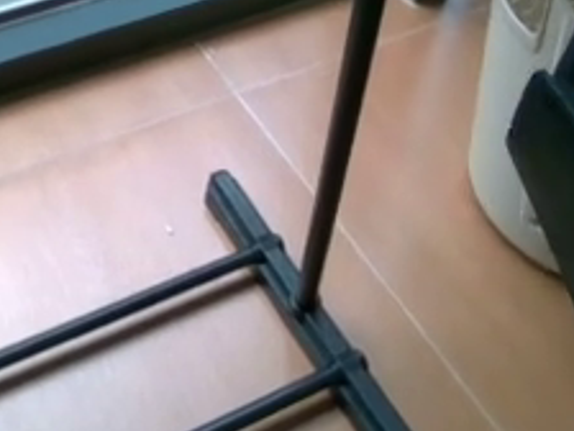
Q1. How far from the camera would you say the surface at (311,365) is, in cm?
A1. 84.2

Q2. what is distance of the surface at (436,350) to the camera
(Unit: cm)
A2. 86.7

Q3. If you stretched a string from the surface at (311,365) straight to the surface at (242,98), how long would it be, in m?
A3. 0.363

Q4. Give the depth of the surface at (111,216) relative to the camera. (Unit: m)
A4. 0.910

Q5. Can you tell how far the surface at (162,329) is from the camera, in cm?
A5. 83.8

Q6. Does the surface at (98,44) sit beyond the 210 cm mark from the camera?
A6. no

